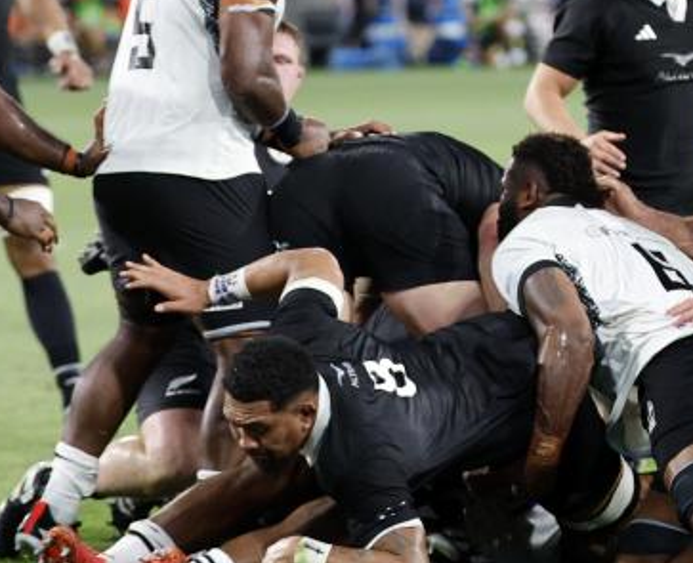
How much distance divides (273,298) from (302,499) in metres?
0.84

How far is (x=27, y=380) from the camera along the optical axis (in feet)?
76.3

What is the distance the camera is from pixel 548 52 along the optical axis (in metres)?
19.0

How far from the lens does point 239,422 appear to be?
12.6m

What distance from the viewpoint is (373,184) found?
15483 millimetres

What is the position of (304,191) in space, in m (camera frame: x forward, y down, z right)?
(15.46, -0.29, -0.14)

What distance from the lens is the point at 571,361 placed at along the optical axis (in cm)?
1378

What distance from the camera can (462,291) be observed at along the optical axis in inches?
610

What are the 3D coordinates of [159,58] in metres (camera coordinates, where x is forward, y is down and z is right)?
(14.83, -0.70, -0.59)

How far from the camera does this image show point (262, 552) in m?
13.6

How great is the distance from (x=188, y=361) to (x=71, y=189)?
23961 millimetres

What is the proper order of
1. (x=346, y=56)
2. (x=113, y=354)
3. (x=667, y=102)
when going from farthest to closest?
(x=346, y=56), (x=667, y=102), (x=113, y=354)

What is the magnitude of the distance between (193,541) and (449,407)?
859 millimetres

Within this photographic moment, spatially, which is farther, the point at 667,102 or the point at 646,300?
the point at 667,102

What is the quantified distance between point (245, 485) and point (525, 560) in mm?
1037

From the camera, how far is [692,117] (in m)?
19.0

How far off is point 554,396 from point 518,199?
1430mm

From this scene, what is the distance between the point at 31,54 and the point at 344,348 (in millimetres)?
55019

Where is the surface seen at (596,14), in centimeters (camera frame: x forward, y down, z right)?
(1882, -107, 100)

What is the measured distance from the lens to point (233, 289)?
47.3 ft

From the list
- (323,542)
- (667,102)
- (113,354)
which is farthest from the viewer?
(667,102)

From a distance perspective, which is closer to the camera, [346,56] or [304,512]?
[304,512]
